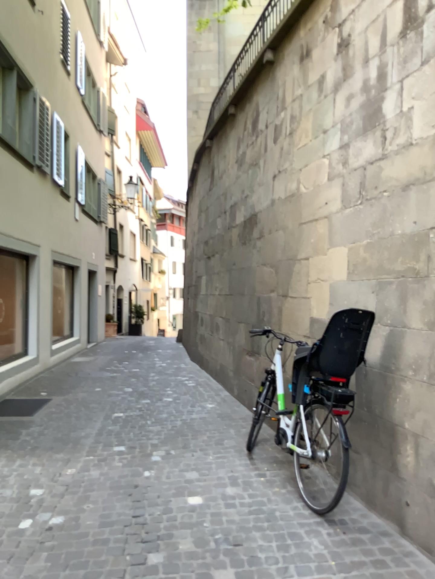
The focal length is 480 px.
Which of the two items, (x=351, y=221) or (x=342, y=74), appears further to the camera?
(x=342, y=74)

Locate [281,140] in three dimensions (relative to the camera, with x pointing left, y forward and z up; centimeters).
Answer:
(-65, 498, 155)

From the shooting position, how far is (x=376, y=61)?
10.7 feet

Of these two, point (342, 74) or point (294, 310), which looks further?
point (294, 310)

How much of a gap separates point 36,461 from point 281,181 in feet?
11.4

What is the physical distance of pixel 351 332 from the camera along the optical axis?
2.99m

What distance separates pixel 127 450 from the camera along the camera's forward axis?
427cm

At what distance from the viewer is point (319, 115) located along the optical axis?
161 inches

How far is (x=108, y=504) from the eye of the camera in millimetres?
3252

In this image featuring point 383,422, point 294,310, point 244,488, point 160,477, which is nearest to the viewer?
point 383,422

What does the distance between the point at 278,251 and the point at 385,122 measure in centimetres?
193

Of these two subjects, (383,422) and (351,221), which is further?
(351,221)

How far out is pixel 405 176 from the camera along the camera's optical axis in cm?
291

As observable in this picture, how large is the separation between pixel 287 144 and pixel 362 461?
3.05m

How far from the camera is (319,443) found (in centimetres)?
329

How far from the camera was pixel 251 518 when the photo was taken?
300 cm

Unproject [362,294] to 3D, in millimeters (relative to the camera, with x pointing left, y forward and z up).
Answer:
(-1000, 3303, -43)

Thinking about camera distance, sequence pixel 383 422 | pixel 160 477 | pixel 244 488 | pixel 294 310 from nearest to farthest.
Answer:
1. pixel 383 422
2. pixel 244 488
3. pixel 160 477
4. pixel 294 310

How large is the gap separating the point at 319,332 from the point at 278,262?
1207mm

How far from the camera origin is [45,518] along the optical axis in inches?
122

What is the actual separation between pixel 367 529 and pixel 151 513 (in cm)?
135

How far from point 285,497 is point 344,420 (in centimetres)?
67

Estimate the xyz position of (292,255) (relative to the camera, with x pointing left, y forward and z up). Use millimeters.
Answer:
(-700, 4512, 306)
